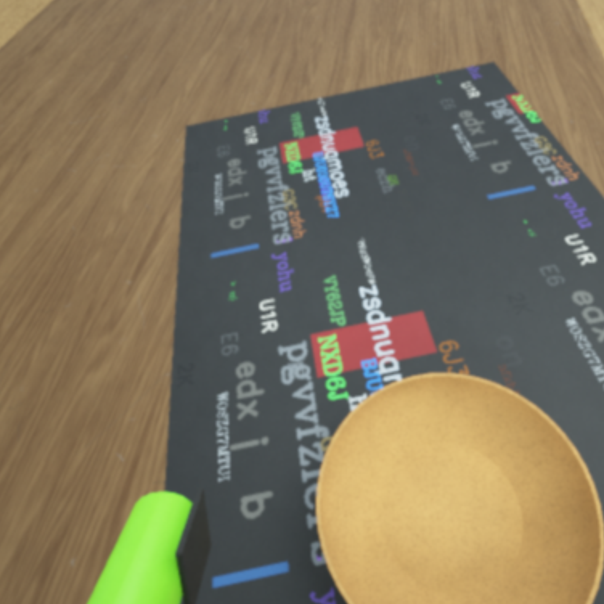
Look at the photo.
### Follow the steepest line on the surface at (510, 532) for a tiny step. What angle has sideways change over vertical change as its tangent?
90°

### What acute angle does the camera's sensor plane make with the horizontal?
38°

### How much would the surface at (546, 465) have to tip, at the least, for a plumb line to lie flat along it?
46°

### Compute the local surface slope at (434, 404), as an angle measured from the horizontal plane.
43°

